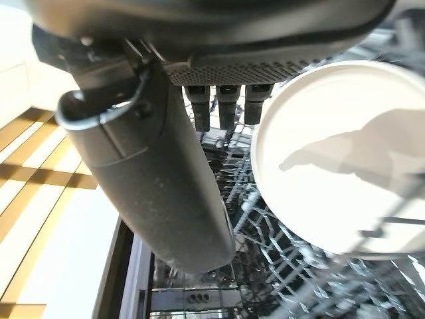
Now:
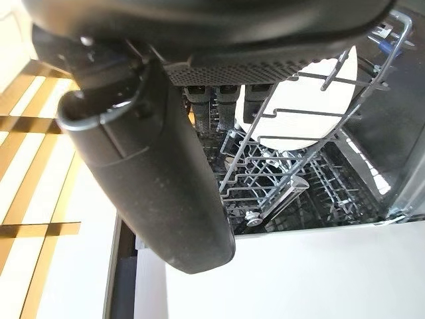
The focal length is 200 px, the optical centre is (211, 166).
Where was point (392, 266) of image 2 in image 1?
out of view
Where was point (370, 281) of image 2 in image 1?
out of view
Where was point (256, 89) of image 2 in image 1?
on the gripper
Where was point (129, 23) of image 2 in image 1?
on the gripper
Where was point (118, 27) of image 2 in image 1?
on the gripper
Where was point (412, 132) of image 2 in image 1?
out of view
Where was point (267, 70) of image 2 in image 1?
on the gripper
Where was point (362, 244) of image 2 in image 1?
out of view
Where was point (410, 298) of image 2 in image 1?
out of view
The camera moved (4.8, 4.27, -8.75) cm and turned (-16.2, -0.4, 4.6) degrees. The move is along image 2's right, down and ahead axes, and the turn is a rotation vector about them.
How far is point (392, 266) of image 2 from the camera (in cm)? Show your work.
Same point in image 1: out of view, so can't triangulate
Estimated depth ≈ 39.1 cm
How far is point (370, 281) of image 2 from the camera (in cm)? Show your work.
Same point in image 1: out of view, so can't triangulate
Estimated depth ≈ 34.9 cm
